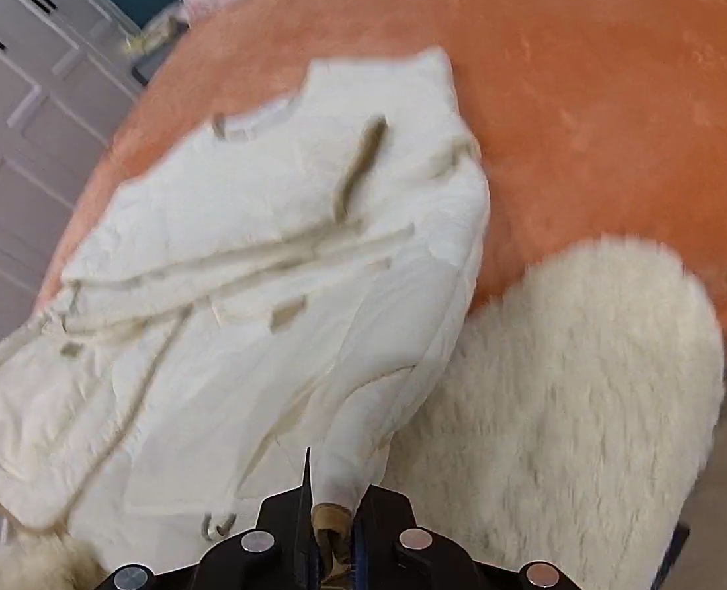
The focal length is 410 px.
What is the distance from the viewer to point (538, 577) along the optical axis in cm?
5.9

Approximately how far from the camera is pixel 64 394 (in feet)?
0.908

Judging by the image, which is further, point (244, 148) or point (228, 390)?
point (244, 148)

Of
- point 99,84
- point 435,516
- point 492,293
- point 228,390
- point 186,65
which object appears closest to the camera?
point 435,516

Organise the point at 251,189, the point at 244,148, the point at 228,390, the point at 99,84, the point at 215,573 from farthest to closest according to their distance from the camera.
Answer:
the point at 99,84 → the point at 244,148 → the point at 251,189 → the point at 228,390 → the point at 215,573

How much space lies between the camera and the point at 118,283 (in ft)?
1.158

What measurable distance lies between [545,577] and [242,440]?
16.4 cm

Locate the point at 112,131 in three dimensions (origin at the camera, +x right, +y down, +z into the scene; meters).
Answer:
(-1.103, -0.795, 1.497)

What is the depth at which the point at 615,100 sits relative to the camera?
0.287 m

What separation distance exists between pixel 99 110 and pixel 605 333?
1.998m

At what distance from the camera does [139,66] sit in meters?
1.617

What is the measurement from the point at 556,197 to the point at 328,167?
0.169m

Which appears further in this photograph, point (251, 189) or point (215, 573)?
point (251, 189)

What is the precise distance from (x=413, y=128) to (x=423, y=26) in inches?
13.19

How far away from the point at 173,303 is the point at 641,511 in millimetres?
346

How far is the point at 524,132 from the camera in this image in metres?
0.307

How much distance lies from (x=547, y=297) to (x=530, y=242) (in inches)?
1.70

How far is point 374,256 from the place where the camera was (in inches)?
9.22

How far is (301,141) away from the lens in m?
0.367

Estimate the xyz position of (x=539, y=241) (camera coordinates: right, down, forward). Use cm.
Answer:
(11.8, -3.9, 25.6)

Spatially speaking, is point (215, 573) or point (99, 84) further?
point (99, 84)

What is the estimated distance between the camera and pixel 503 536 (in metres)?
0.173

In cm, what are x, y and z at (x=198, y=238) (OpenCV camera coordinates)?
(-14.2, -5.3, 33.7)
